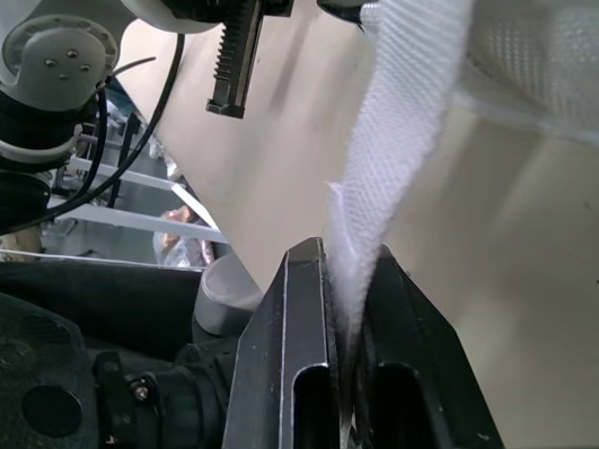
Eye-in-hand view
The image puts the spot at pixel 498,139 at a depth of 11.8 centimeters.
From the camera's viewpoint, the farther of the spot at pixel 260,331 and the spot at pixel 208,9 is the spot at pixel 208,9.
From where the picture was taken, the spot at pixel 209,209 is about 22.4 centimeters away.
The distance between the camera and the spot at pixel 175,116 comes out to 28.1 centimeters.
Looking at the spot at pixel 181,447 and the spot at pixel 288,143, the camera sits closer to the spot at pixel 288,143.
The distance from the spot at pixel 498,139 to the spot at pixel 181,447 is 26.0 centimeters.
